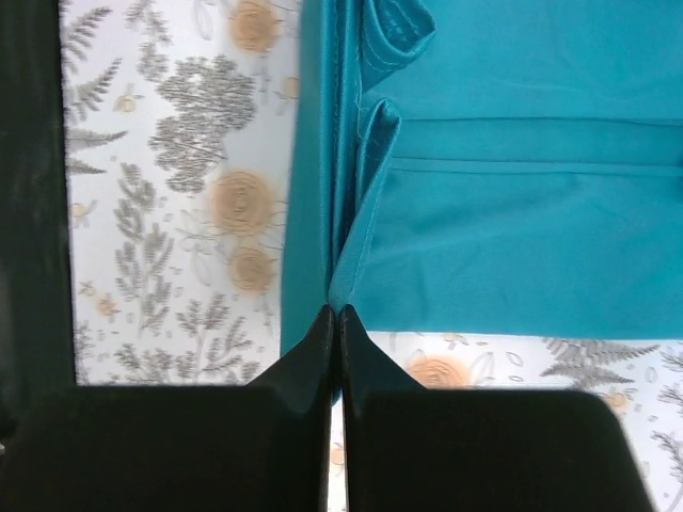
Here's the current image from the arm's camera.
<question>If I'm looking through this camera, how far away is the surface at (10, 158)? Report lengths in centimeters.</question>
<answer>25.9</answer>
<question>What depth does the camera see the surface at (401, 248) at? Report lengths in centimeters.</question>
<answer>25.6</answer>
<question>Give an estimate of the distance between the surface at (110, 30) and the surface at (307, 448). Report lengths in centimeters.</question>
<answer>29.1</answer>
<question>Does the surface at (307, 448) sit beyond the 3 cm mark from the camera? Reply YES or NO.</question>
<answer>YES</answer>
